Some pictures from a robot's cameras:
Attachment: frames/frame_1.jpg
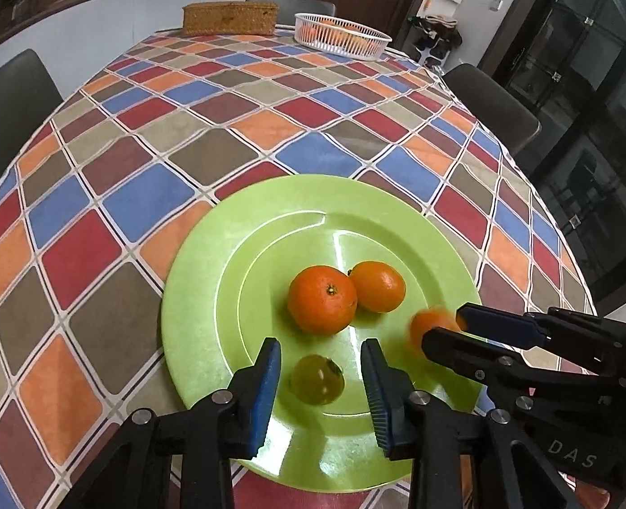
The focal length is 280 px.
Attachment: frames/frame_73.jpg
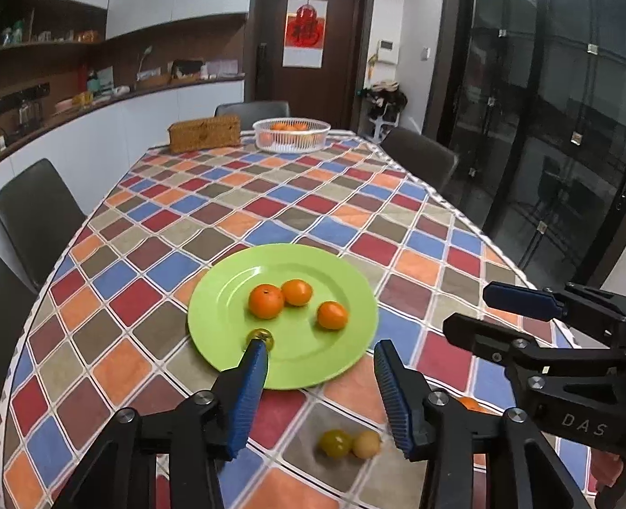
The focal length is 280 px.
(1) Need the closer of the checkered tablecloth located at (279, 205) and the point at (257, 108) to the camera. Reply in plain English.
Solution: That's the checkered tablecloth located at (279, 205).
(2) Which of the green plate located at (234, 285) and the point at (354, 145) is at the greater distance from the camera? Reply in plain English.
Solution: The point at (354, 145) is further away.
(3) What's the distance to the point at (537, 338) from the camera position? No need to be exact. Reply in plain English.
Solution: Around 30 centimeters.
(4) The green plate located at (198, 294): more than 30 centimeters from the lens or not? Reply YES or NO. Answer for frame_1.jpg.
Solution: NO
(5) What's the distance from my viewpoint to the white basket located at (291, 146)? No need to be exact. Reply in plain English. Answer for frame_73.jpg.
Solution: About 85 centimeters from the camera.
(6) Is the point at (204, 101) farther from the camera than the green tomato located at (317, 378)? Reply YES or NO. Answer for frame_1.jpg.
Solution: YES
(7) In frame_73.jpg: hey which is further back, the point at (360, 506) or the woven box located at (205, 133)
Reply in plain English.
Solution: The woven box located at (205, 133) is the more distant one.
